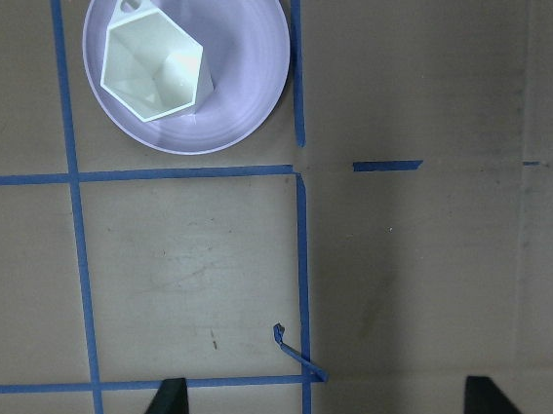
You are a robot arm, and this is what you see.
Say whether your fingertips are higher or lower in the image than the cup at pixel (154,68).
In the image, the fingertips appear lower than the cup at pixel (154,68).
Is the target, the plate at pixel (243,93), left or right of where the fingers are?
Left, I think.
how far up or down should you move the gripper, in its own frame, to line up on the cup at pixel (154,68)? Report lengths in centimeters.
Move the gripper 18 cm up.
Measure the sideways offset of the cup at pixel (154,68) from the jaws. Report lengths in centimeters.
I'd say 15 cm to the left.
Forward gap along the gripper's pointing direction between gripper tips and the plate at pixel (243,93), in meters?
About 0.31 m.
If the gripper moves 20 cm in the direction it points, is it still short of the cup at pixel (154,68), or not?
yes
